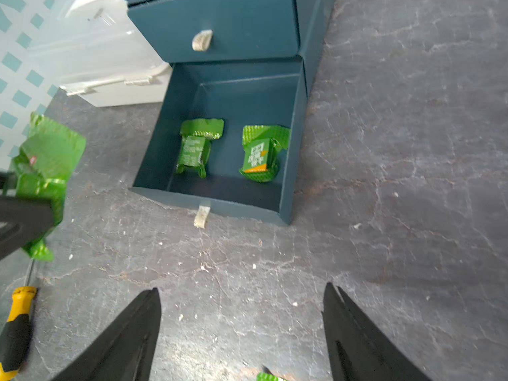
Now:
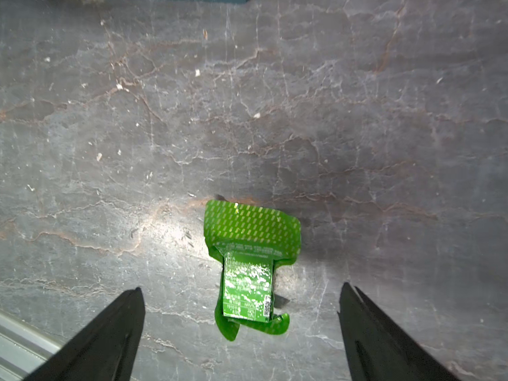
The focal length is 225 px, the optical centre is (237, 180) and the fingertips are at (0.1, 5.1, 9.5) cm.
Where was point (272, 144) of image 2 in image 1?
[307, 330]
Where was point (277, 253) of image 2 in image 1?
out of view
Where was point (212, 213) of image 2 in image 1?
out of view
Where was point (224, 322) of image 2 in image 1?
out of view
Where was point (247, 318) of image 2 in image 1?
out of view
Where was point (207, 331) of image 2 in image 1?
out of view
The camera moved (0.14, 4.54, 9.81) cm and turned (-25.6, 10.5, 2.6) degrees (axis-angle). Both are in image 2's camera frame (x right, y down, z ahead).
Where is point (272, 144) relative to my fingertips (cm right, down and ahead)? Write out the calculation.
Same point in image 1: (307, 330)
Lens distortion: small, but non-square pixels can throw off triangulation
Estimated depth ≈ 15.5 cm
Right of the camera ≈ 2.4 cm
Down from the camera ≈ -2.3 cm
Offset = (right, down, depth) - fingertips = (2.4, -2.3, 15.5) - (0.1, 5.1, 9.5) = (2.3, -7.4, 6.0) cm
Between the fingers? no
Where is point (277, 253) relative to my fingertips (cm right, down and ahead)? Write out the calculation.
Same point in image 1: out of view, so can't triangulate
Estimated depth ≈ 13.8 cm
Right of the camera ≈ 2.4 cm
Down from the camera ≈ 4.1 cm
Offset = (right, down, depth) - fingertips = (2.4, 4.1, 13.8) - (0.1, 5.1, 9.5) = (2.3, -1.0, 4.3) cm
Between the fingers? no
